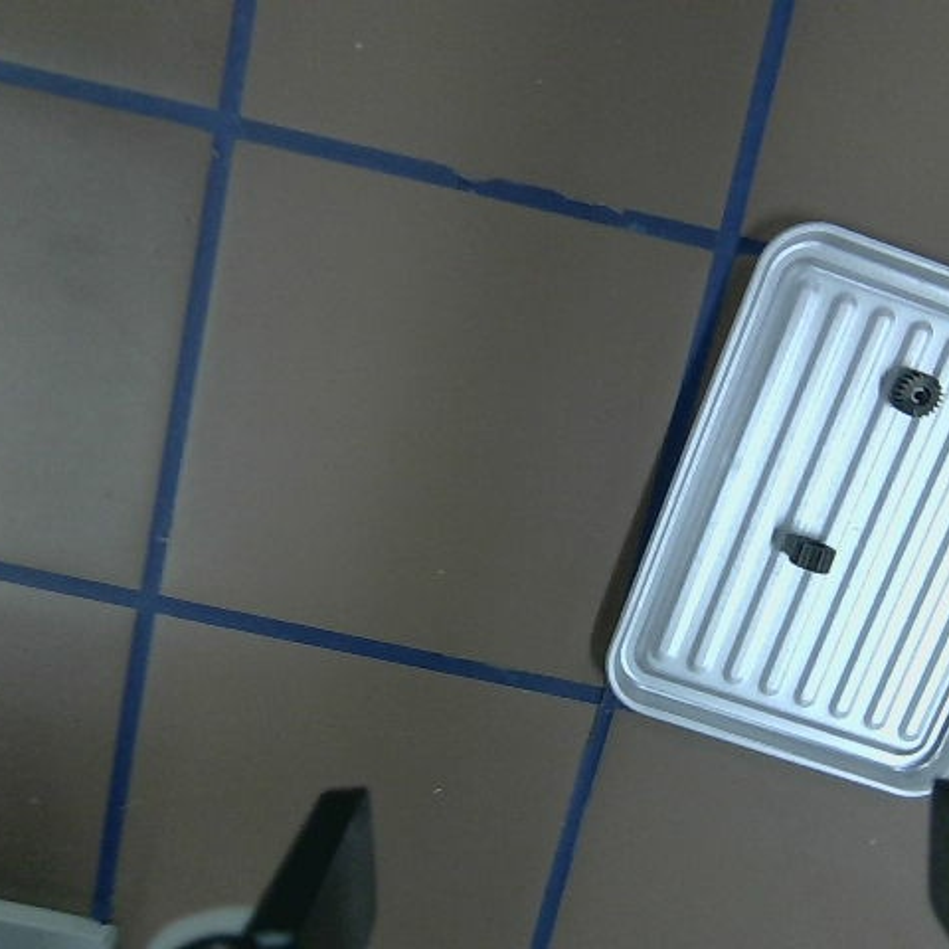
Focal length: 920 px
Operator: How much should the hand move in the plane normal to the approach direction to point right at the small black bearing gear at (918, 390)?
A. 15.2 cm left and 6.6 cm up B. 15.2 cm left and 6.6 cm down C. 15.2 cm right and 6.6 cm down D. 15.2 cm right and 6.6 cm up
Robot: D.
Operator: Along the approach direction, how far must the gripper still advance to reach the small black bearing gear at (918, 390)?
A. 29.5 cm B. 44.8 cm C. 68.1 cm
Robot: A.
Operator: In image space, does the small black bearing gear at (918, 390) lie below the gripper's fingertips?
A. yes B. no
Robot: B.
